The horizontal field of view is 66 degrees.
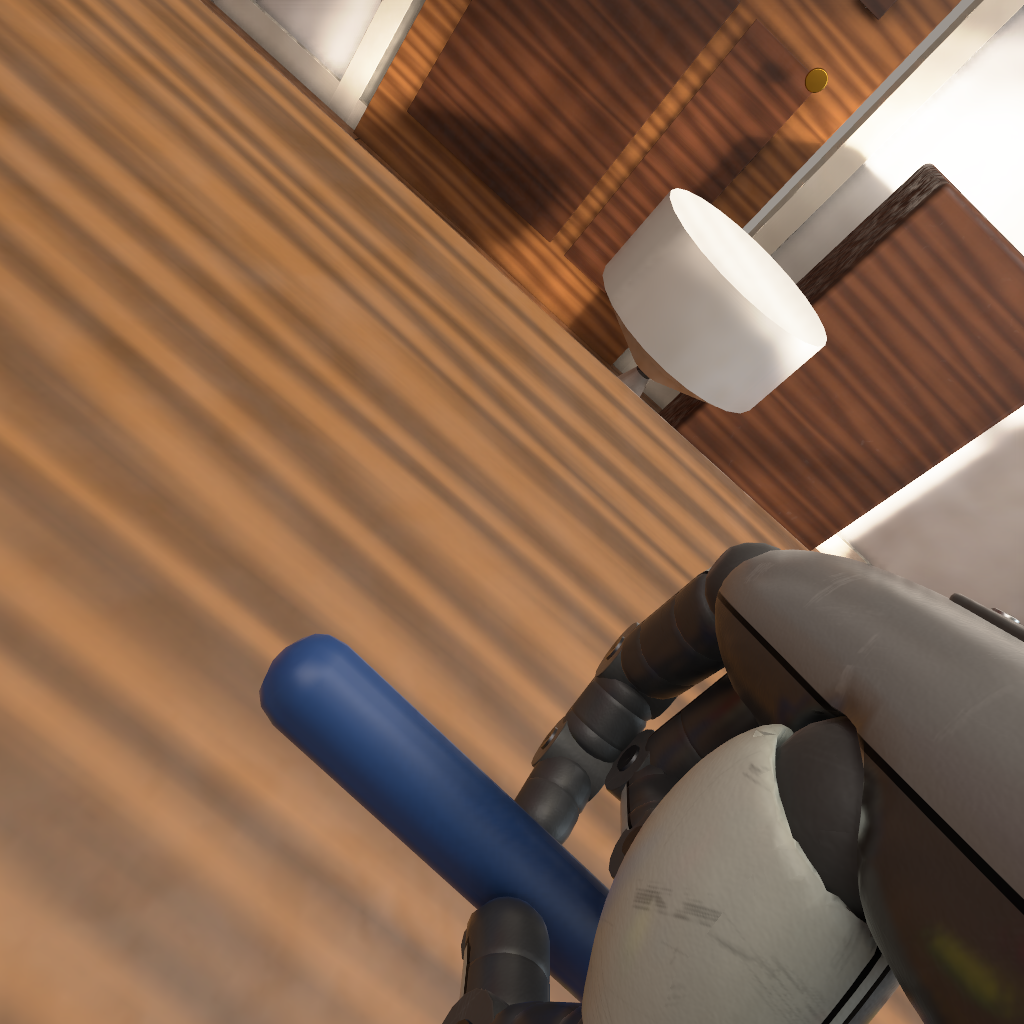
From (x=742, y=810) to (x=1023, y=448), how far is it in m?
2.883

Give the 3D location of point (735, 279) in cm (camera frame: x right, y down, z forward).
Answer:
(41.2, -42.9, 145.6)

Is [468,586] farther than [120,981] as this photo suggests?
Yes

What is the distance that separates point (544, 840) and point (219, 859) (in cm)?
17.1

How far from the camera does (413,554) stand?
1.296 feet

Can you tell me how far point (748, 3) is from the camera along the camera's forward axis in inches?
82.03

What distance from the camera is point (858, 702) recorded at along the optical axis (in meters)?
0.073

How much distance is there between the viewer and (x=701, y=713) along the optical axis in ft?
0.431

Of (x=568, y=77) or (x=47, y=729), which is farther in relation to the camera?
(x=568, y=77)

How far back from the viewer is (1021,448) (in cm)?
247.4

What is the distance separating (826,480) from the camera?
2.170 metres

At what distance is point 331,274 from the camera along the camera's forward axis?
502mm

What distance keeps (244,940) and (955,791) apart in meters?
0.249

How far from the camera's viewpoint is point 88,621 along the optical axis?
277mm

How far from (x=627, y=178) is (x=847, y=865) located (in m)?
2.546

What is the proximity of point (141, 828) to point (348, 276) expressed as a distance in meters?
0.365

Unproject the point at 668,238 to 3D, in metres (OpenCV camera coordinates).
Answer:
(0.294, -0.514, 1.482)

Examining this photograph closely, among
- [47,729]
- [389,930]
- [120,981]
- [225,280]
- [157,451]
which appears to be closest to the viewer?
[120,981]

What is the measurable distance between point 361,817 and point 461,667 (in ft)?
0.300

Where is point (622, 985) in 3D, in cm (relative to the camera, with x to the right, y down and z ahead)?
(1.1, 4.5, 7.6)

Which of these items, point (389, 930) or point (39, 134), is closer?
point (389, 930)

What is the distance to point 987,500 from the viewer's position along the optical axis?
2.587 m

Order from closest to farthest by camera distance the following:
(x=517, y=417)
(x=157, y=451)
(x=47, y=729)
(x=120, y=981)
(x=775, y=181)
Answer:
(x=120, y=981) < (x=47, y=729) < (x=157, y=451) < (x=517, y=417) < (x=775, y=181)
